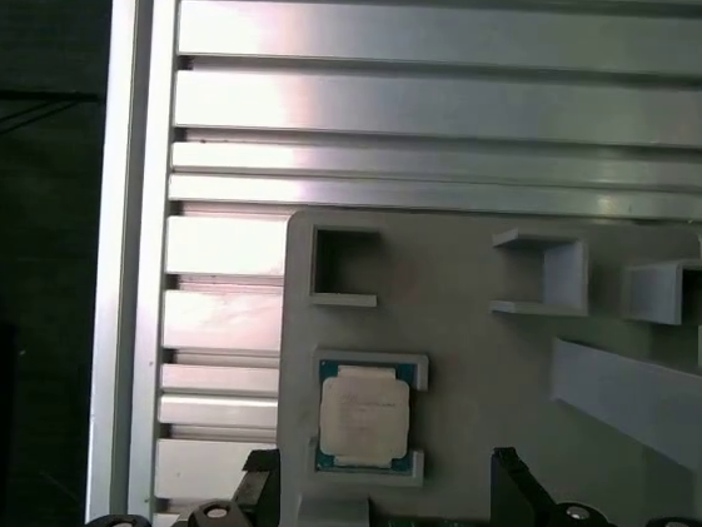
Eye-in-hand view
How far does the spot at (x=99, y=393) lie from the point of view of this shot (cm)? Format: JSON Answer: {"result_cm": 26.4}
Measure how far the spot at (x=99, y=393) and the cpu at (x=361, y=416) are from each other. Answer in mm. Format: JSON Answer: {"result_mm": 141}
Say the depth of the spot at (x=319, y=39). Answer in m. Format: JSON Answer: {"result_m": 0.271}
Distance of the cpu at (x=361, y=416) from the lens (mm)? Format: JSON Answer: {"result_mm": 241}
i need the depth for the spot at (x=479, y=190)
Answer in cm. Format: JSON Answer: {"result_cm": 26.7}
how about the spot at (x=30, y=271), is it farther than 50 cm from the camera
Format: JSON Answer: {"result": true}
